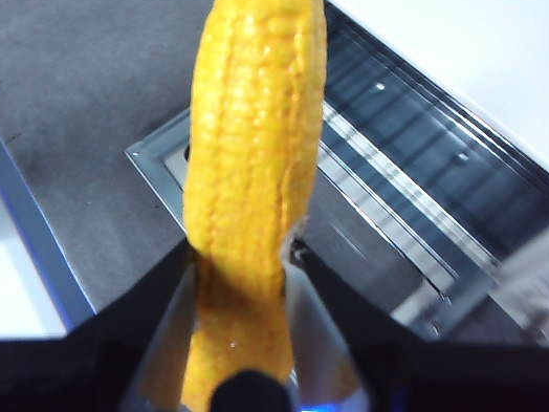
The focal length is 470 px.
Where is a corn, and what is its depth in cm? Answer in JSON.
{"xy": [259, 79], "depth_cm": 10.4}
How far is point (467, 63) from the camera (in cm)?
25.6
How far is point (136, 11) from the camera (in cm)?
57.4
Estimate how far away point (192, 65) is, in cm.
53.0
